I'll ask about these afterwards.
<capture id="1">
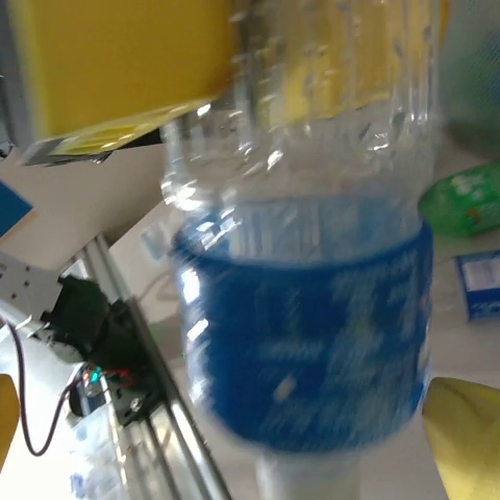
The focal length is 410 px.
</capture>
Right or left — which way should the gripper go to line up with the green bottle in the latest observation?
Right
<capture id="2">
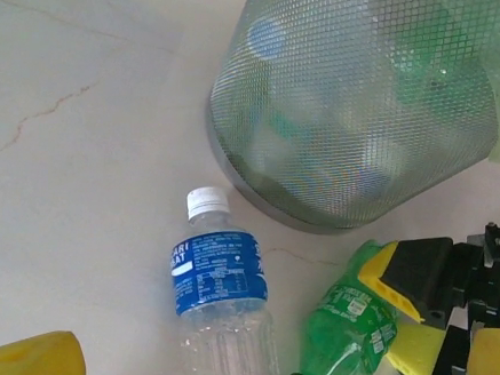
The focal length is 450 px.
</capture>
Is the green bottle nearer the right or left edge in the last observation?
Right
